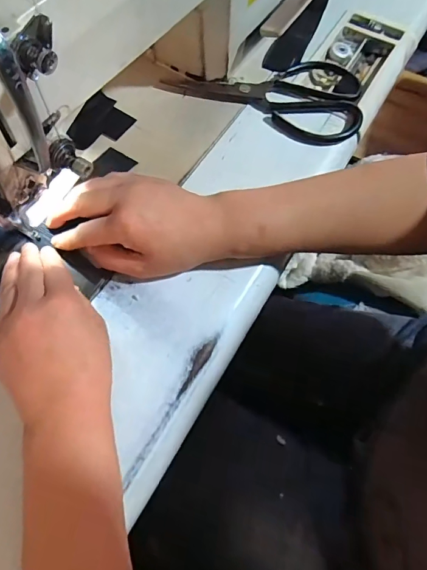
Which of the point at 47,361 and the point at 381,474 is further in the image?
the point at 381,474

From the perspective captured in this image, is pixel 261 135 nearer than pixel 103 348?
No

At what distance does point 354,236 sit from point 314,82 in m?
0.255

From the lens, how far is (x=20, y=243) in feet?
1.206

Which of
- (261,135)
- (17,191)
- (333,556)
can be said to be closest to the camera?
(17,191)

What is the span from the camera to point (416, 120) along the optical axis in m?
0.893

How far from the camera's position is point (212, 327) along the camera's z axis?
0.368 m

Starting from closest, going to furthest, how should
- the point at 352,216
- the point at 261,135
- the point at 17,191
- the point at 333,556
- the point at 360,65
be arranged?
1. the point at 17,191
2. the point at 352,216
3. the point at 333,556
4. the point at 261,135
5. the point at 360,65

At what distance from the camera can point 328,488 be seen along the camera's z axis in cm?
43.3

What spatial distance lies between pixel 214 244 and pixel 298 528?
25.3 cm

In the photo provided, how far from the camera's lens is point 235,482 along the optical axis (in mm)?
423

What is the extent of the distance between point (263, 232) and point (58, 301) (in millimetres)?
171

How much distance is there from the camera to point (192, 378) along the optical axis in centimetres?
35.4

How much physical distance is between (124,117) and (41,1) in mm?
243

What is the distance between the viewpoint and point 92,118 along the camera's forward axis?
41.5 cm

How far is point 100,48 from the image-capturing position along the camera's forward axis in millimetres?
247

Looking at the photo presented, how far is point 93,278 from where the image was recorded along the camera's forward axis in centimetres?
36.9

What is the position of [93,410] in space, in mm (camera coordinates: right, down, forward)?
(-83, 82, 290)

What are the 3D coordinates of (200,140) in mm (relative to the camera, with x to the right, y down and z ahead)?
(-16, -161, 437)

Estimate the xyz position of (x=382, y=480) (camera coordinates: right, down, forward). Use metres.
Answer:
(0.141, 0.163, 0.422)

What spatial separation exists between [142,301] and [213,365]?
0.262 feet

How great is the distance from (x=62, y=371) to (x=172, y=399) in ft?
0.312

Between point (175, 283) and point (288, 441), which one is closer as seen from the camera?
point (175, 283)
